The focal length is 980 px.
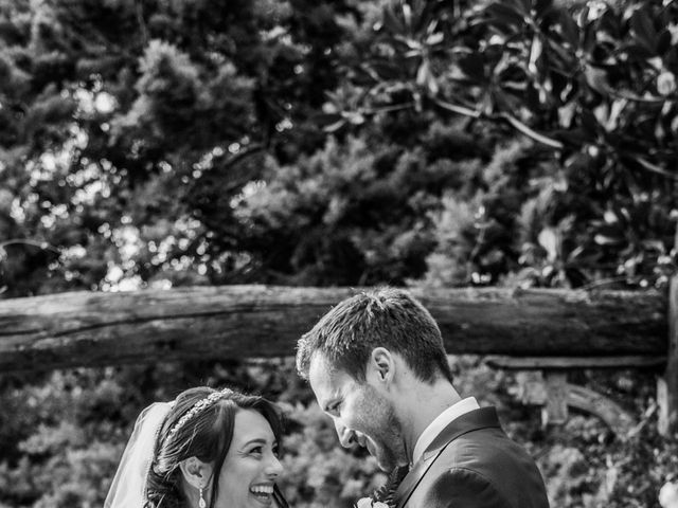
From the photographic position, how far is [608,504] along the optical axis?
597 centimetres

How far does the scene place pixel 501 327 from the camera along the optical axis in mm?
5758

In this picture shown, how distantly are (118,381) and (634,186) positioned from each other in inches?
172

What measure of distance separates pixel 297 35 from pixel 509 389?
14.1 feet

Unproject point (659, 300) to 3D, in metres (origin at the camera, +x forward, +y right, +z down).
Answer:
(6.02, 1.96, 0.28)

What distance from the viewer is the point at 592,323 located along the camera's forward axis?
5887 mm

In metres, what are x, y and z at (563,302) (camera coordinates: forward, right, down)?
(5.92, 1.35, 0.29)

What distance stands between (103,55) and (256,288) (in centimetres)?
413

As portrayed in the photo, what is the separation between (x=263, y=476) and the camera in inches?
138

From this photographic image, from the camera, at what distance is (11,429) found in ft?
27.0

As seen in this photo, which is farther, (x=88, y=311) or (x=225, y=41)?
(x=225, y=41)

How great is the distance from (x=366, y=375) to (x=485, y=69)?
15.7 feet

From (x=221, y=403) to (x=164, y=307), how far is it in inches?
71.3

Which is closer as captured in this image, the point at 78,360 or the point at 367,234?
the point at 78,360

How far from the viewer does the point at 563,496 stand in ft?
22.2

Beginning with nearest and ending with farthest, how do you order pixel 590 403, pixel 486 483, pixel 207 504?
pixel 486 483
pixel 207 504
pixel 590 403

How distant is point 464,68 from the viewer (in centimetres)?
648

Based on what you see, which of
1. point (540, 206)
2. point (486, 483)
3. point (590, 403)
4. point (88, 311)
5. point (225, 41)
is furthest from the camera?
point (225, 41)

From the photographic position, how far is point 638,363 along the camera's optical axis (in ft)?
19.8

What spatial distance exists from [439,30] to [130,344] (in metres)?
4.57

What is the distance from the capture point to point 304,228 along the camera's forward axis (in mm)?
8609

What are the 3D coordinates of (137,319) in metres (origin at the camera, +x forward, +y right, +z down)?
(5.30, -1.09, 0.35)

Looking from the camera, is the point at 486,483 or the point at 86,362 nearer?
the point at 486,483
